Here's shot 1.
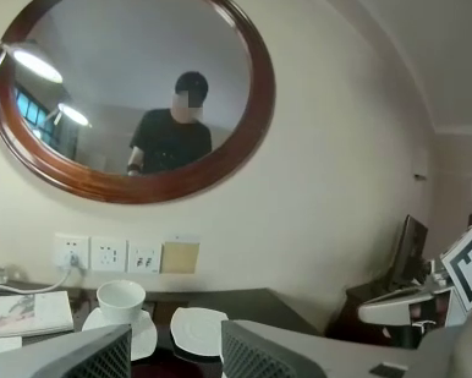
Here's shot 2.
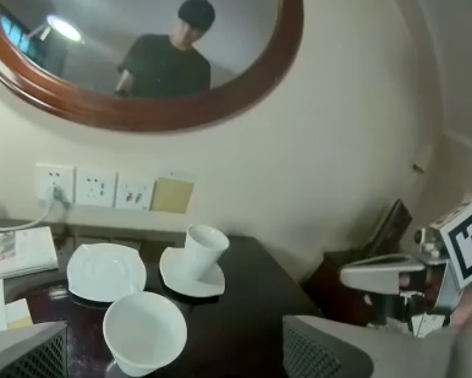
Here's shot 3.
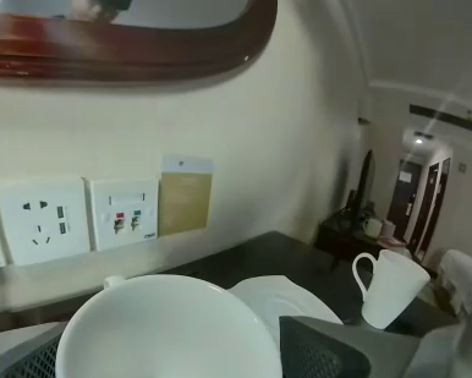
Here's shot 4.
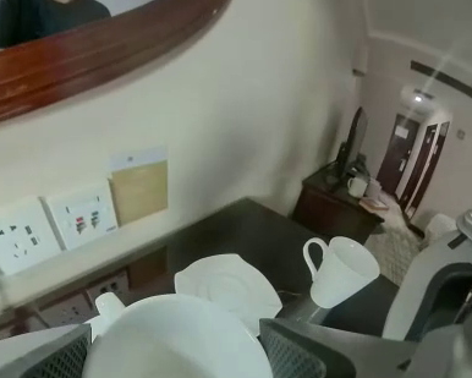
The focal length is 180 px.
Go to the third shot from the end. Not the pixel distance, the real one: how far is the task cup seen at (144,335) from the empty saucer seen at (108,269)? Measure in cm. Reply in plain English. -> approx 16.2 cm
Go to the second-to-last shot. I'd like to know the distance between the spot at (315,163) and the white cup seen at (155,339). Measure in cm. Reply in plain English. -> That's roughly 80.0 cm.
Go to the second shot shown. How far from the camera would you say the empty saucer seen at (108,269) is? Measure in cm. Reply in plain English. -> Approximately 24.9 cm.
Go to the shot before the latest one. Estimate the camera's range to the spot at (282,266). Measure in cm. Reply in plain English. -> It's 34.9 cm away.
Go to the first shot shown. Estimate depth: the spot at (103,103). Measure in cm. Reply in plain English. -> About 35.2 cm from the camera.
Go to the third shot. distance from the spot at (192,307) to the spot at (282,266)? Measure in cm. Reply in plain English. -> About 29.7 cm.
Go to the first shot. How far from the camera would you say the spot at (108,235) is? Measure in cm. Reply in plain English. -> About 36.3 cm.
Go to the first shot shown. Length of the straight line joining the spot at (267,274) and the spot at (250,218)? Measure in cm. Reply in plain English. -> Somewhere around 22.8 cm.
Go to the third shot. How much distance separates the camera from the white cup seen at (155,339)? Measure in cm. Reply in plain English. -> About 7.4 cm.
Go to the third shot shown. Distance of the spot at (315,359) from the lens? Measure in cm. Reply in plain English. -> 6.3 cm, roughly.
